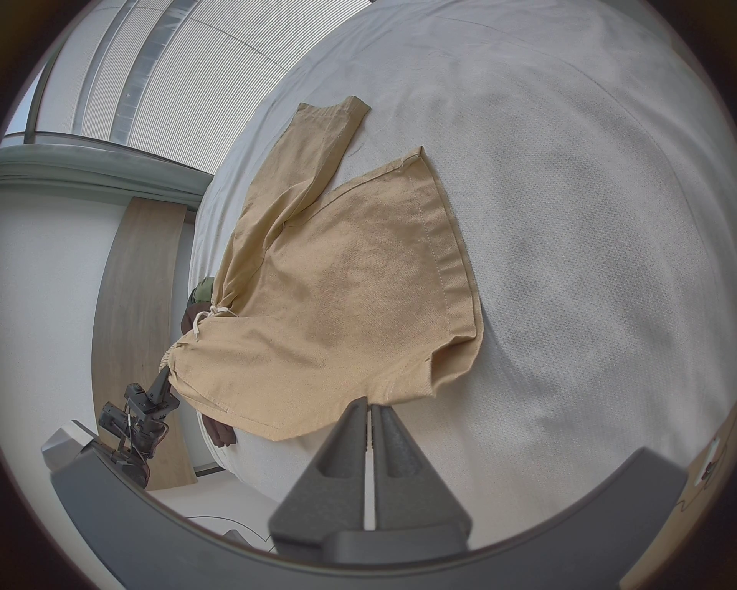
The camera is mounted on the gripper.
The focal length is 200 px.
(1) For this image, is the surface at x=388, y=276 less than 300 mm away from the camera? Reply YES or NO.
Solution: YES
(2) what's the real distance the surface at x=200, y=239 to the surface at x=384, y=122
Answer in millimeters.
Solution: 976 mm
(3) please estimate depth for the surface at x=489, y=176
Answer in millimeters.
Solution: 118 mm
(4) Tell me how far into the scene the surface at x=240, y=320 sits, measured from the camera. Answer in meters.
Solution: 0.268 m
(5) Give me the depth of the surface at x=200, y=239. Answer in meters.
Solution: 0.736 m
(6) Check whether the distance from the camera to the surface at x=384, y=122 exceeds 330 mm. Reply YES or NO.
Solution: NO
